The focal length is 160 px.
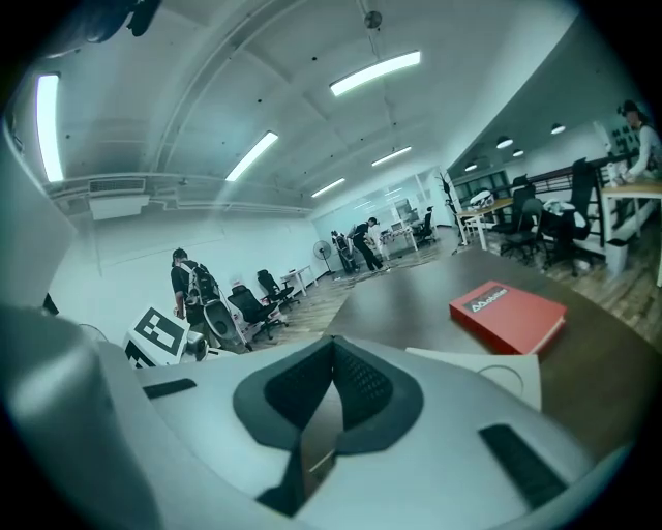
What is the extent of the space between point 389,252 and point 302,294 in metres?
2.810

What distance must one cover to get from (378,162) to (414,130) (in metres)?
1.602

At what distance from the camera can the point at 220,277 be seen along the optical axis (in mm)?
2727

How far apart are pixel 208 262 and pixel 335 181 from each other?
3793 millimetres

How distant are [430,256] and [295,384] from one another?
147.24 inches

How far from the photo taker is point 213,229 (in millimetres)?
2806

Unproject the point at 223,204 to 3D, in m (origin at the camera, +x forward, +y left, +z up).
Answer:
(2.692, 2.243, 1.185)

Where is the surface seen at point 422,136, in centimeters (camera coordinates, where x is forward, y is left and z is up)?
(354.3, -266.9, 380.2)

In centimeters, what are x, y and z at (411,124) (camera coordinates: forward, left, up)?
(310.5, -207.4, 369.4)

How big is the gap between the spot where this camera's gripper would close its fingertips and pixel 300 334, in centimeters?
231.1

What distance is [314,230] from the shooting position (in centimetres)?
569.4

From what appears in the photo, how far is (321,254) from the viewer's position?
555.3 centimetres

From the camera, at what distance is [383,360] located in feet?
0.223

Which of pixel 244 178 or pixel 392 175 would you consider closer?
pixel 244 178

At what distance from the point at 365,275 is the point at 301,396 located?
12.580 feet

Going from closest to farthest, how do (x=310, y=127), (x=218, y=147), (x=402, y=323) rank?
(x=402, y=323) → (x=218, y=147) → (x=310, y=127)

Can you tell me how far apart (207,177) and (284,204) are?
2.602 metres

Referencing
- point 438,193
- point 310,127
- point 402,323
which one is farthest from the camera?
point 438,193

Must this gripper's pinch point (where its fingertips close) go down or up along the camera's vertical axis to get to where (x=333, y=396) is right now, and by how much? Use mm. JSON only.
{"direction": "down", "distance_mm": 232}

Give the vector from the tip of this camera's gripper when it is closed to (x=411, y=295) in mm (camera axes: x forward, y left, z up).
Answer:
(464, -312, -78)

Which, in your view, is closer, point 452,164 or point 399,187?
point 452,164

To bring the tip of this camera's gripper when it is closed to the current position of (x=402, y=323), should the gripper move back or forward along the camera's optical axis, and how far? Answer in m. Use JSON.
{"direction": "forward", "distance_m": 0.325}

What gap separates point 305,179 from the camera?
4.646 m

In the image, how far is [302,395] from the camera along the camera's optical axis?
66 mm

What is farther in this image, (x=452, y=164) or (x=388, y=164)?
(x=388, y=164)

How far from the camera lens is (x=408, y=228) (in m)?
3.971

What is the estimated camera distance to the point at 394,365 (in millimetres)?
62
